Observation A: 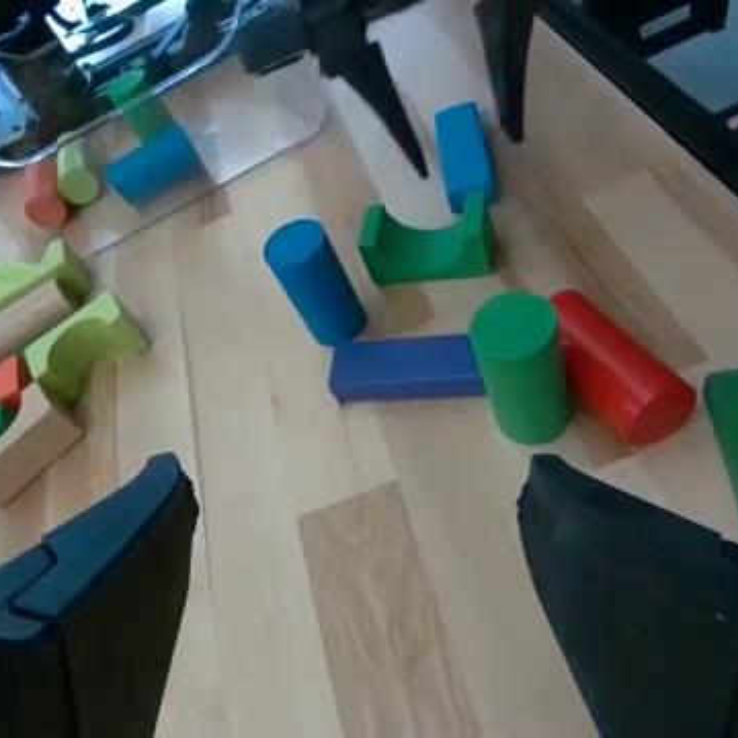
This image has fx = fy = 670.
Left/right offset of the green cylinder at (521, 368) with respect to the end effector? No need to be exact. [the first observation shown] Right by 66 millimetres.
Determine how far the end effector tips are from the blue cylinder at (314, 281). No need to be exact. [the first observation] 195 millimetres.
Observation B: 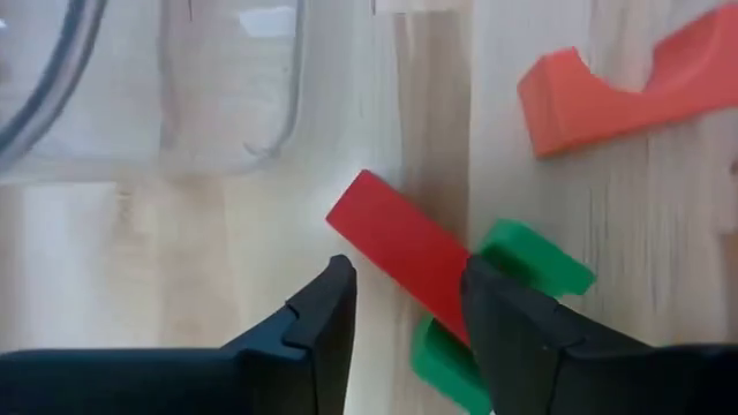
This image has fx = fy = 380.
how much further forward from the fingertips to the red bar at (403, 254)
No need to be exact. 14 millimetres.
